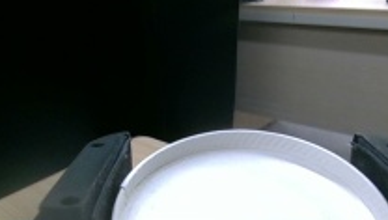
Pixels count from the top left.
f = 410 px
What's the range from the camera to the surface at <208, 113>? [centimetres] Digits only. 147.8
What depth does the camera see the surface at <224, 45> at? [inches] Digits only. 56.9
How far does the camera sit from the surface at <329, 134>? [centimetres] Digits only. 162.9
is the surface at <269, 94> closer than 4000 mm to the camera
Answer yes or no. yes
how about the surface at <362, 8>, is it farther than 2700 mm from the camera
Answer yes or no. no
